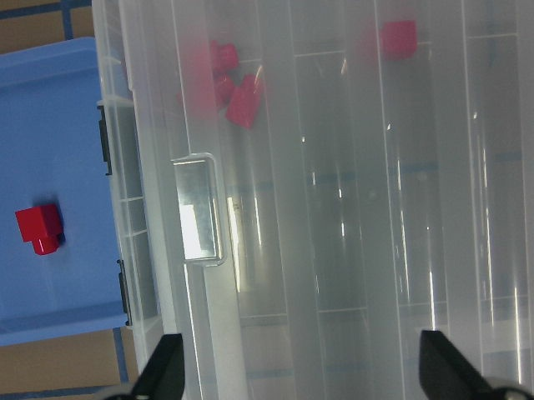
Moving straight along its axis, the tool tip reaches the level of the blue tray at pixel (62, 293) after 31.0 cm.
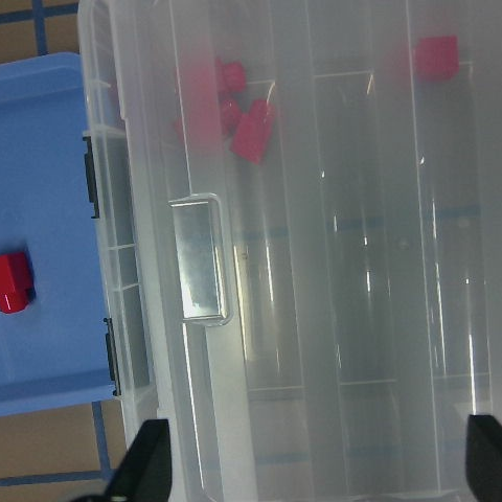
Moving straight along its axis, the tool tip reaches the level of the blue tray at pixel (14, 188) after 33.4 cm.
